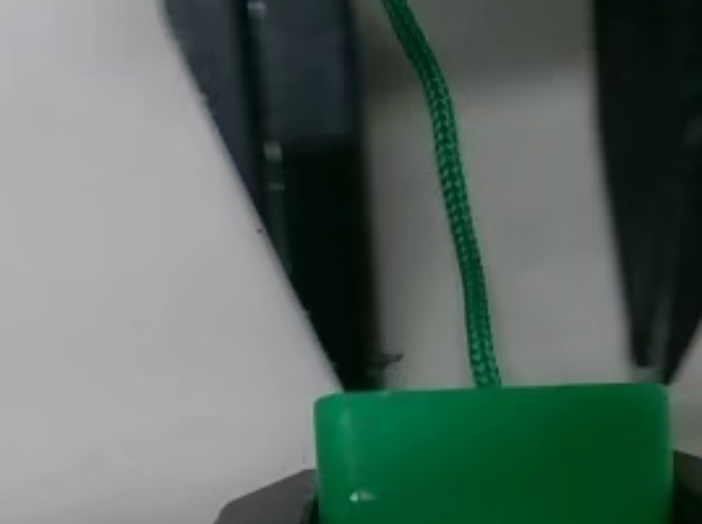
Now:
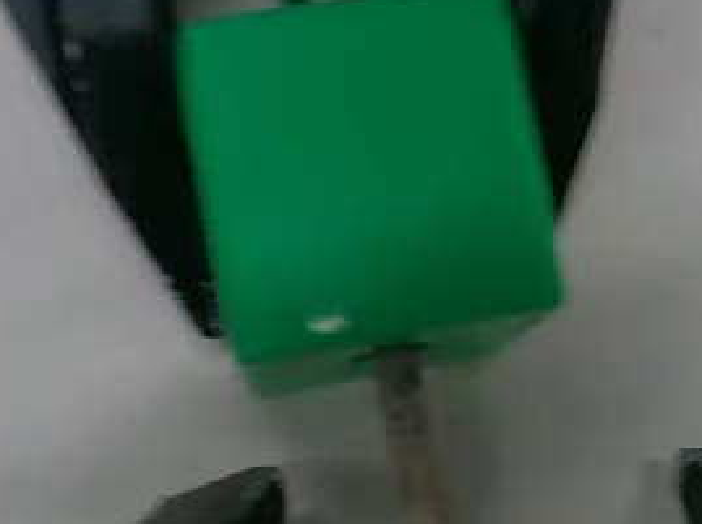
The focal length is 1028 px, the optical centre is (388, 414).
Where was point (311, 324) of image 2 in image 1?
moved
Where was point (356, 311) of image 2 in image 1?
moved
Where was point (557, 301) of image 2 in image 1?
moved
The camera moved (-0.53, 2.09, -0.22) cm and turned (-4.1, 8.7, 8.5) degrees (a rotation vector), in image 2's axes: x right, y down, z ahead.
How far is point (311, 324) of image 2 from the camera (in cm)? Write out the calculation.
Match in image 1: it moved, so can't triangulate
Depth ~ 8.1 cm
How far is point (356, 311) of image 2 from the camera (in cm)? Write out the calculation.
Match in image 1: it moved, so can't triangulate
Depth ~ 8.1 cm
